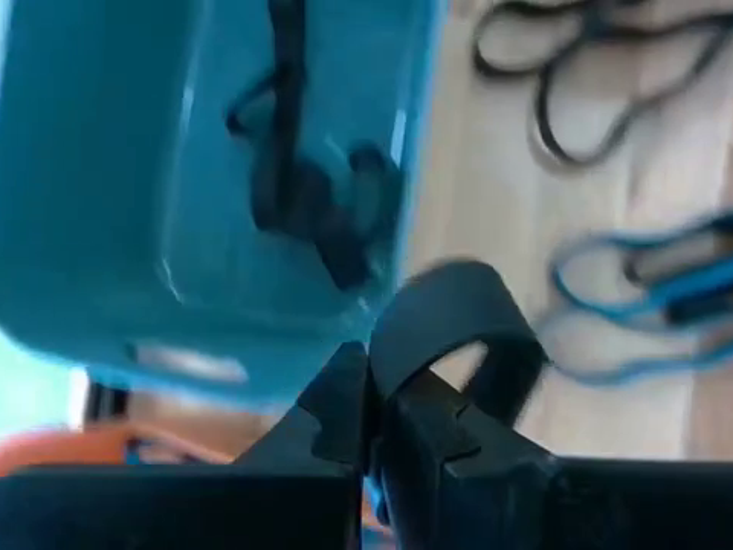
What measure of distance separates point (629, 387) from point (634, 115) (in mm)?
142

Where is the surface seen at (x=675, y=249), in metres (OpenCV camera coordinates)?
(0.156, -0.013, 0.263)

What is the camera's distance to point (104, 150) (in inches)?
10.26

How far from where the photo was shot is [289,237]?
0.963 feet

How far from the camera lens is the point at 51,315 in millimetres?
210

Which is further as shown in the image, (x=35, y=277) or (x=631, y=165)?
(x=631, y=165)

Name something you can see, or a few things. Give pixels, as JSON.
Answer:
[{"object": "black rubber band", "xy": [463, 312]}]

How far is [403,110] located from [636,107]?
0.12 metres

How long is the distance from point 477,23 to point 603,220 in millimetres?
131

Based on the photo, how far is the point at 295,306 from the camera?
292mm

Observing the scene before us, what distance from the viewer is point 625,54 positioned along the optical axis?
274mm

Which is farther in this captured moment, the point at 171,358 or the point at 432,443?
the point at 171,358

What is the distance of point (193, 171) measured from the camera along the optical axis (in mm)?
306

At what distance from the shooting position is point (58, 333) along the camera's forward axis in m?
0.20

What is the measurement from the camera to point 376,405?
89mm

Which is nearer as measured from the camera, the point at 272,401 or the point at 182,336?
the point at 272,401

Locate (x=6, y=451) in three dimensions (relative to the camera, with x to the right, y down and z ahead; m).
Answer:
(-0.153, 0.075, 0.196)

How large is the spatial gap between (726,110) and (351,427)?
29.0 cm
